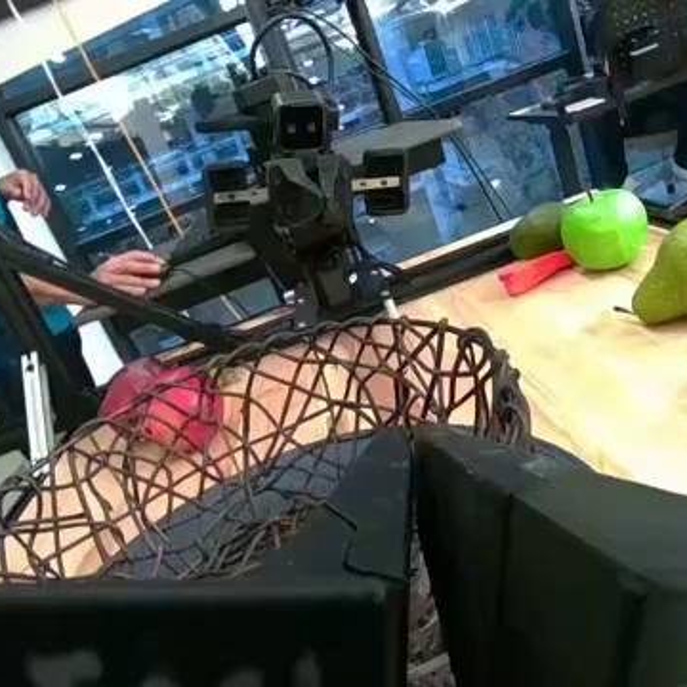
The real-world width of the apple @ (605, 216) is close to 0.080 metres.
Checking the apple @ (605, 216) against the basket, the one with less depth is the basket.
